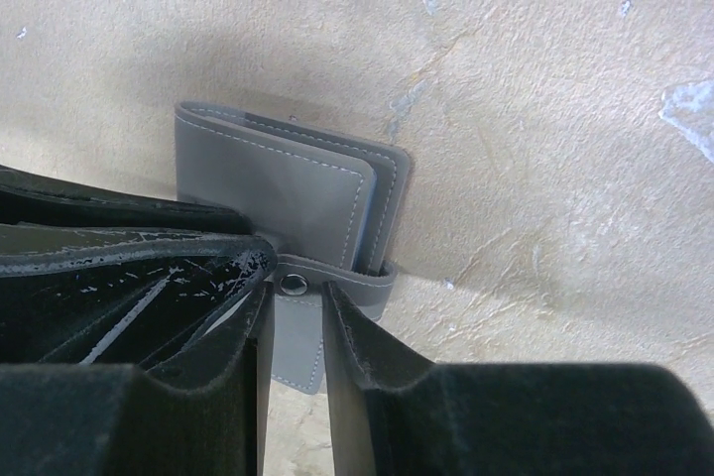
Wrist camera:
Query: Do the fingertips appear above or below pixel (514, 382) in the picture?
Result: above
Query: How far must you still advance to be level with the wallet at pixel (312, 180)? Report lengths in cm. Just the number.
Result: 1.8
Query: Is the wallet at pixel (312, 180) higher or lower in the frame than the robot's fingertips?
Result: higher
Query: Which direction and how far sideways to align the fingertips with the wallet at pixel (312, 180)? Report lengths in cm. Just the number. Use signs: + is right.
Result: +0.5
